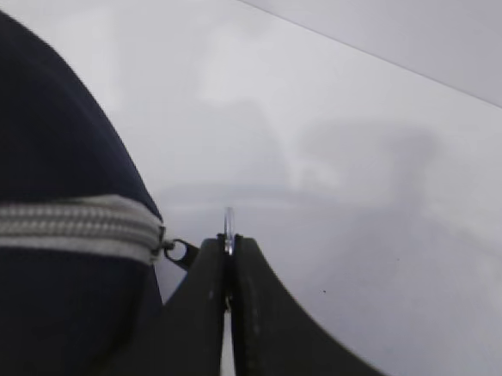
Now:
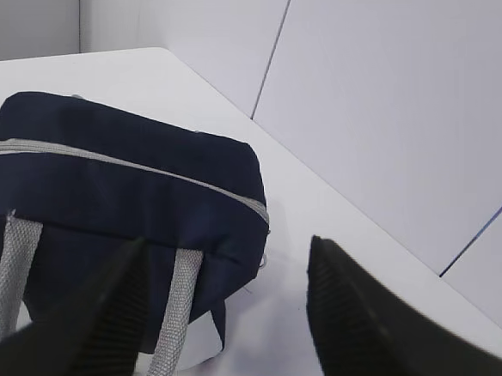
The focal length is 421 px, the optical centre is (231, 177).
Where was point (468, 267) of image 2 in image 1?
out of view
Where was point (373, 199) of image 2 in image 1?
[407, 28]
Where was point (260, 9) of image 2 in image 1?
out of view
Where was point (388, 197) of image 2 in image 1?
[435, 14]
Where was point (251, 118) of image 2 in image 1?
out of view
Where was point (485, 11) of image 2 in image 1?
out of view
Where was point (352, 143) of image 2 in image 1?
out of view
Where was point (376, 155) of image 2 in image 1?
out of view
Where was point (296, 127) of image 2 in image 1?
out of view
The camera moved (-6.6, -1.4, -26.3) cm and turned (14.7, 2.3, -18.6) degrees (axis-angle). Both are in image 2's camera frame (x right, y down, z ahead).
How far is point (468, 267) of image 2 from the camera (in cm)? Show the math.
In image 1: out of view, so can't triangulate
Depth ≈ 54.0 cm
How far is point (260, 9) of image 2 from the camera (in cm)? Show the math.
In image 1: out of view, so can't triangulate
Depth ≈ 69.6 cm
